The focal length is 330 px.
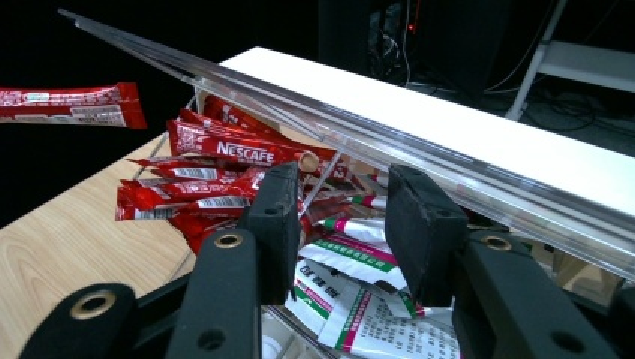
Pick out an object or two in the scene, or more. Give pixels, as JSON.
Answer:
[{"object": "lid", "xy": [337, 112]}]

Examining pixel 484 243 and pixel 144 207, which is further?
pixel 144 207

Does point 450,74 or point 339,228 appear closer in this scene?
point 339,228

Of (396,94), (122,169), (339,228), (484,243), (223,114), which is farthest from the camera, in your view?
(122,169)

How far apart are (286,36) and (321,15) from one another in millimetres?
159

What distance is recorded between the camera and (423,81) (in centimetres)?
188.1

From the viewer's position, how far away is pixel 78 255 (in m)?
0.44

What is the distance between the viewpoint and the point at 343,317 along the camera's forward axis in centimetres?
15.3

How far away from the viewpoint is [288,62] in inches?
9.66

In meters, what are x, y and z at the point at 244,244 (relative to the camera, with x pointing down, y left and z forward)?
(0.014, 0.015, 0.070)

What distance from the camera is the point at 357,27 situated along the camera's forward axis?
1.38m

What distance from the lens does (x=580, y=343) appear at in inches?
1.91

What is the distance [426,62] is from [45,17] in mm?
1634

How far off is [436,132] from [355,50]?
1.39 metres

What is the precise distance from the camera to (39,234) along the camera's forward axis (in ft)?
1.55

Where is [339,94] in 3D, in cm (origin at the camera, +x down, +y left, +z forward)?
(-5.4, -1.4, 20.3)

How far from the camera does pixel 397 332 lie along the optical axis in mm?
146

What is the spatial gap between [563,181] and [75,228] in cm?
57.7
